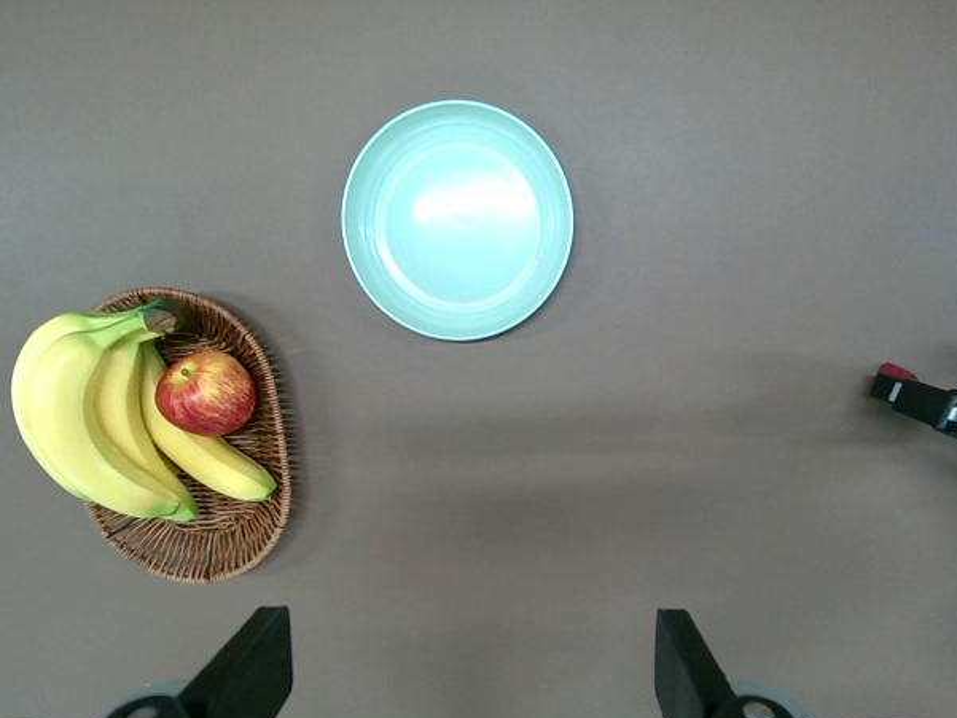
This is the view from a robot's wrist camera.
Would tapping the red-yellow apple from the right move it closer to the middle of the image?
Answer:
no
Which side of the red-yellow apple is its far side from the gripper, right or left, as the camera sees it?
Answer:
left
